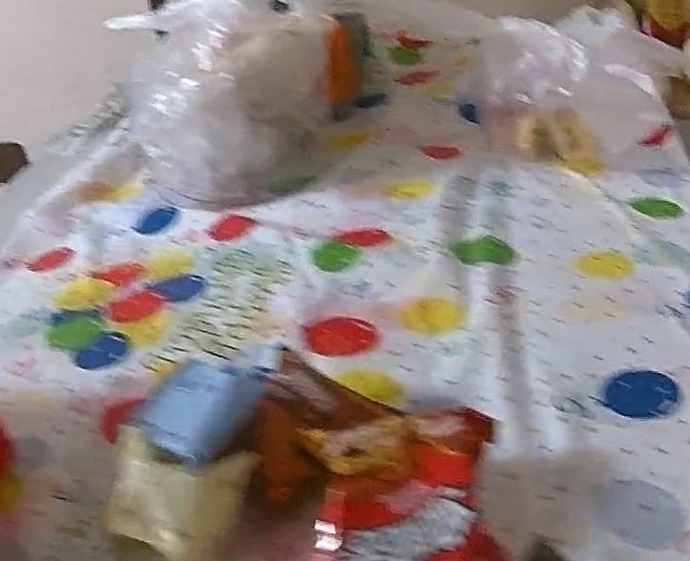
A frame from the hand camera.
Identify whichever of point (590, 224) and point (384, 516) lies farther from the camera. Point (590, 224) lies farther out.
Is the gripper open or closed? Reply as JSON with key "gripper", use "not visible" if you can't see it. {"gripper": "not visible"}
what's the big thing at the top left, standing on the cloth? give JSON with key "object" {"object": "translucent white plastic bag"}
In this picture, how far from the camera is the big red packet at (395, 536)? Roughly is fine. That's 0.30 meters.
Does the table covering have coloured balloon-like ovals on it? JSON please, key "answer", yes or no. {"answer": "yes"}
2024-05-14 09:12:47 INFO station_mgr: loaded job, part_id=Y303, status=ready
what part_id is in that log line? The part_id is Y303.
